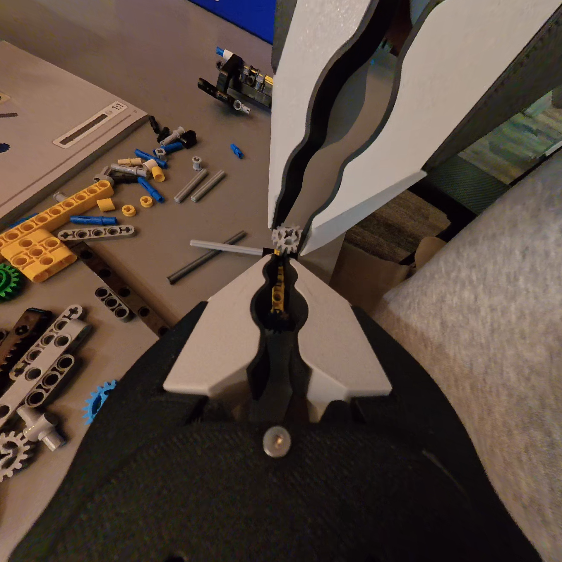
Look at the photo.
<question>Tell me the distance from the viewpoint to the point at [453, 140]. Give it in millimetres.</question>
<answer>It's 70 millimetres away.</answer>
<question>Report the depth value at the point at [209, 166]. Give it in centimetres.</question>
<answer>Maybe 20 centimetres.</answer>
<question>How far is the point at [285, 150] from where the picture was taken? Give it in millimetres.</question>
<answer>About 98 millimetres.</answer>
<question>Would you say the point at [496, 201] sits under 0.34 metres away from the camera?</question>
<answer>yes</answer>
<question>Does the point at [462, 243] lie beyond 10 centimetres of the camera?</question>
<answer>yes</answer>
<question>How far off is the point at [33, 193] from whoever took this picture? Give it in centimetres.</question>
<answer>Close to 15 centimetres.</answer>
